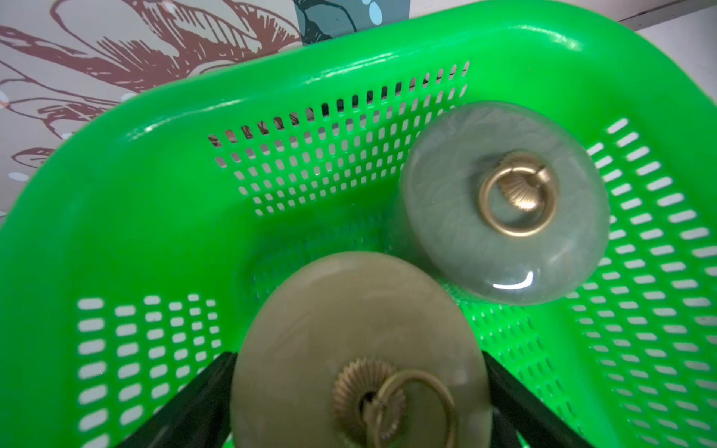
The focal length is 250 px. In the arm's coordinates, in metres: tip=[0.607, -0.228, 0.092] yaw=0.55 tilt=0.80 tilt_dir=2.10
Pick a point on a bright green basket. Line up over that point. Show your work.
Bright green basket: at (160, 224)
Spot straight below the gripper: (354, 361)
Gap right in the picture ≈ -0.089 m
Gap up in the picture ≈ 0.052 m
Picture right, in the arm's axes = (cos(yaw), sin(yaw)) = (cos(0.55), sin(0.55)) = (0.853, 0.523)
Picture up, in the arm's axes = (-sin(yaw), cos(yaw)) = (-0.523, 0.853)
Move = gap right × picture right + gap up × picture up = -0.089 × (0.853, 0.523) + 0.052 × (-0.523, 0.853) = (-0.103, -0.002) m
New position = tip + move = (0.607, -0.228) + (-0.103, -0.002) = (0.504, -0.230) m
Distance to move = √((-0.103)² + (-0.002)²) = 0.103 m
Already lined up (within 0.02 m)? 0.103 ≥ 0.02, so no
